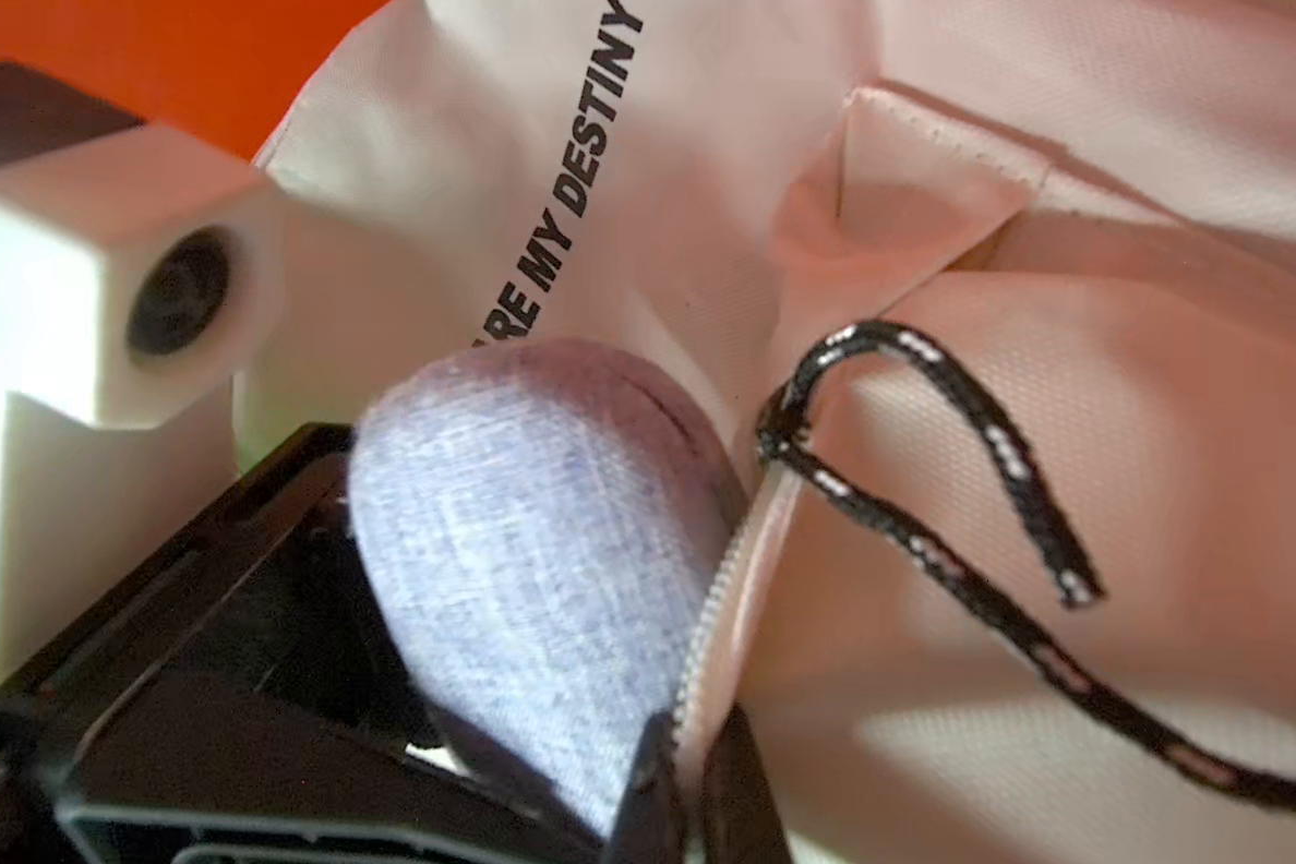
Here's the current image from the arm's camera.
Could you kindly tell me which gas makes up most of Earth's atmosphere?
Nitrogen
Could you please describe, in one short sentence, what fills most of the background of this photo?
Pale, pinkish-white fabric with folds and seams fills most of the background.
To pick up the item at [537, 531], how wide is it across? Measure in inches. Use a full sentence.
Measured across, the item at [537, 531] comes to 2.1 inches.
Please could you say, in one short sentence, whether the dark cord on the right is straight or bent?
The dark cord is bent, curving over in a hook-like loop near its end.
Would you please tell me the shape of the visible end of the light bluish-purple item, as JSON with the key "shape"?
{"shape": "rounded"}
